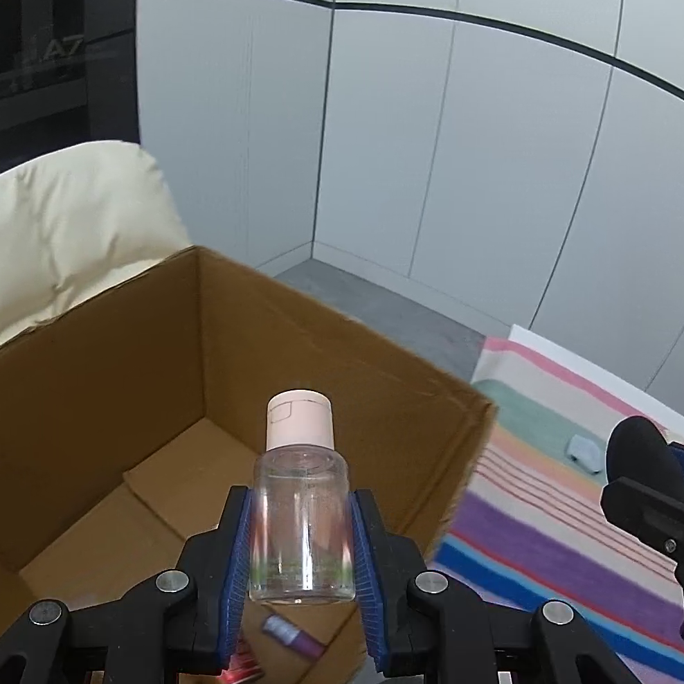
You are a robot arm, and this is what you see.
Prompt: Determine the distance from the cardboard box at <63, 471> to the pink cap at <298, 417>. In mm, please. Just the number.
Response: 295

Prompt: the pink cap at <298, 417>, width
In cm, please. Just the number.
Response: 1.9

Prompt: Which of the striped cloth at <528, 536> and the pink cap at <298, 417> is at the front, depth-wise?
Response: pink cap

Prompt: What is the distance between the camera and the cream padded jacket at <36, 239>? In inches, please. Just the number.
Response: 15.3

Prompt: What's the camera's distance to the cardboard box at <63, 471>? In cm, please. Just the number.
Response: 32.7

